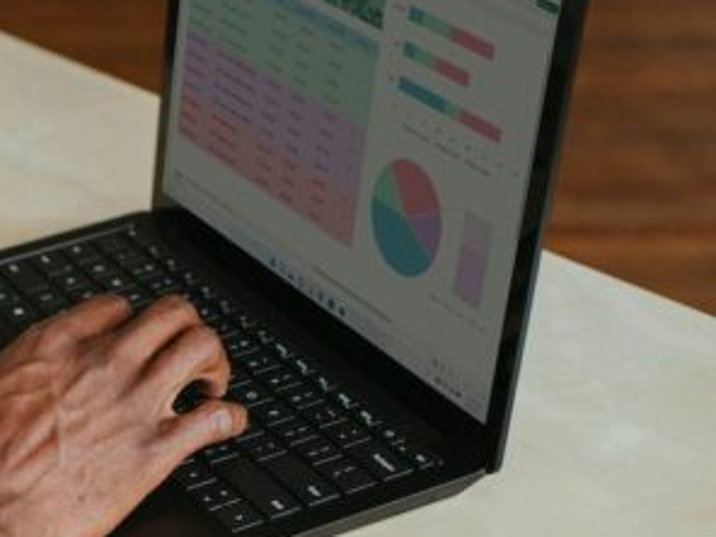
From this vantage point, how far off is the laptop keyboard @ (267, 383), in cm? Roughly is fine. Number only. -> 129
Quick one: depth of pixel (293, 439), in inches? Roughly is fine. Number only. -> 49
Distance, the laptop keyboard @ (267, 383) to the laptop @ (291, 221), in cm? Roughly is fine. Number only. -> 9
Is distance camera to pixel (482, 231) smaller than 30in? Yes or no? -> No
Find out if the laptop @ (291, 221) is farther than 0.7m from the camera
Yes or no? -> Yes
